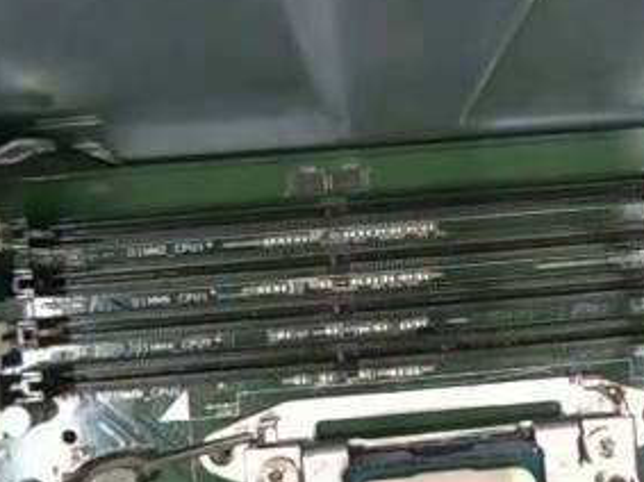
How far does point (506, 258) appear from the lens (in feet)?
0.63

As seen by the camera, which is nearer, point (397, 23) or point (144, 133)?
point (397, 23)

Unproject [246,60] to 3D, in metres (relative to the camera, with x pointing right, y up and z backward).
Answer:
(-0.010, 0.025, -0.131)

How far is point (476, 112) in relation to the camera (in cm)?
17.4

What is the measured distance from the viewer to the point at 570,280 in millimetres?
190

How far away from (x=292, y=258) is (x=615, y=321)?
71 millimetres

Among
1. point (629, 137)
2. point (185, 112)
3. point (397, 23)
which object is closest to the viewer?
point (397, 23)

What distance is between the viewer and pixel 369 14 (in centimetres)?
11.0

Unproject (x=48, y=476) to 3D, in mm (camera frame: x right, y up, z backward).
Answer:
(-58, -50, -197)

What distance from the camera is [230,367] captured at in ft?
0.64

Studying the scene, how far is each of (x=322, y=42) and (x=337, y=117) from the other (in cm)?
4.9

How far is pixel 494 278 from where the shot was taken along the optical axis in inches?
7.53

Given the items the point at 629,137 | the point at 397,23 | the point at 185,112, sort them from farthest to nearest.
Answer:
the point at 629,137 > the point at 185,112 > the point at 397,23

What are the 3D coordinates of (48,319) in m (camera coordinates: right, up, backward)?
(-0.056, -0.016, -0.193)

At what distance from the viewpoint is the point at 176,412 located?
196 millimetres

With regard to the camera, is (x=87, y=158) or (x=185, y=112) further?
(x=87, y=158)

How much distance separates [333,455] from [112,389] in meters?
0.05

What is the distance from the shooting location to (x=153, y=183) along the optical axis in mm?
196

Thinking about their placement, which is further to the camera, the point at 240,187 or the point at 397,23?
the point at 240,187

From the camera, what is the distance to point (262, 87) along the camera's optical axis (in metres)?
0.15

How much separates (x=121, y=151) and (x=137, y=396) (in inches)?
2.05

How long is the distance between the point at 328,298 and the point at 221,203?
0.100 ft

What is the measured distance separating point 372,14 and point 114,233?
10.3 centimetres
